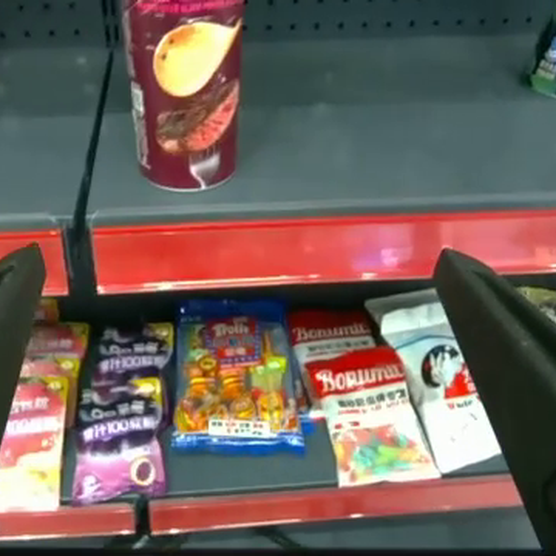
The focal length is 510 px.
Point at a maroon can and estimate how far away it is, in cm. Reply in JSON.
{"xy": [183, 33], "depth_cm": 25.4}
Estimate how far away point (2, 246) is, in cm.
29.8
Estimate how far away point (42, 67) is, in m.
0.462
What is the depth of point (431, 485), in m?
0.611
